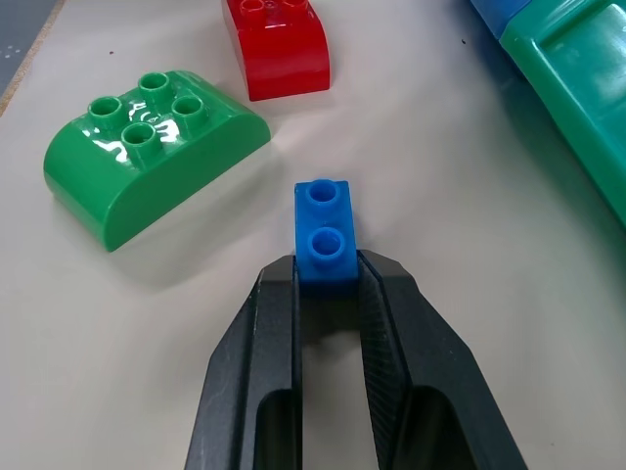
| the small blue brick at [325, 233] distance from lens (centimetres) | 9.2 |
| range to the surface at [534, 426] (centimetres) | 8.6 |
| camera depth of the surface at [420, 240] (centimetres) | 11.1 |
